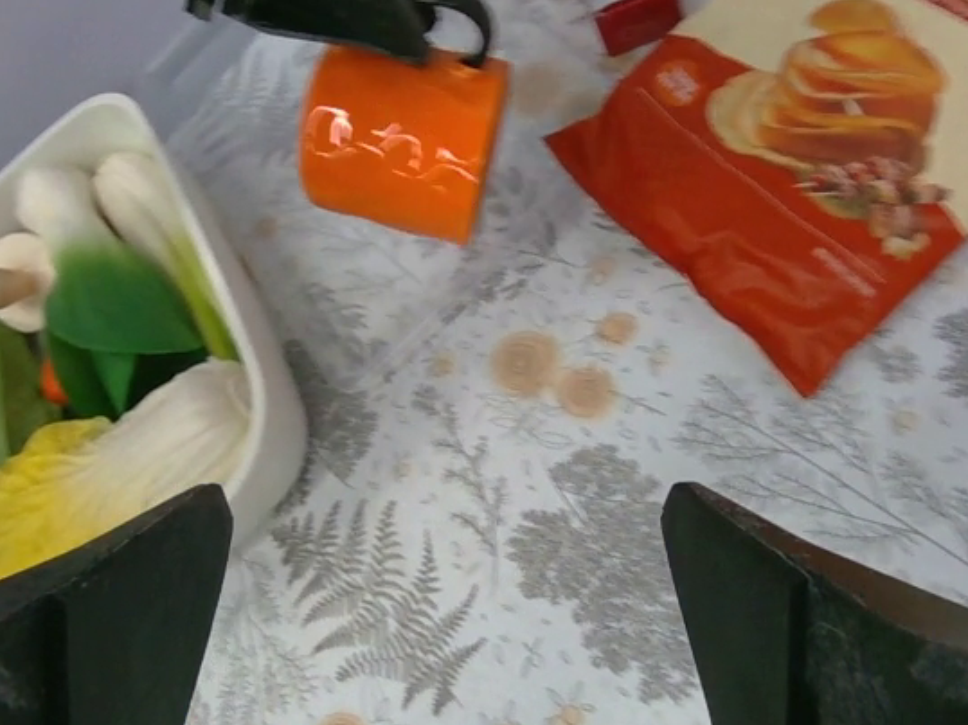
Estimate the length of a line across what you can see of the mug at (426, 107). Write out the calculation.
Physical size ≈ 8.7 cm
Edges: (311, 78), (500, 126)
Size in pixels = √((500 - 311)² + (126 - 78)²) = 195 px
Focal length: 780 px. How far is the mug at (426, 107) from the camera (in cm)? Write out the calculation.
Depth = focal length × physical size / size in pixels = 780 × 8.7 / 195 = 34.8 cm
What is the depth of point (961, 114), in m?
0.355
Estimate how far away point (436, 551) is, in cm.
43.6
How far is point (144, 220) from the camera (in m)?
0.555
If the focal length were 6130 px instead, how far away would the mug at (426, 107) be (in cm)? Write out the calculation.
Depth = focal length × physical size / size in pixels = 6130 × 8.7 / 195 = 273.5 cm
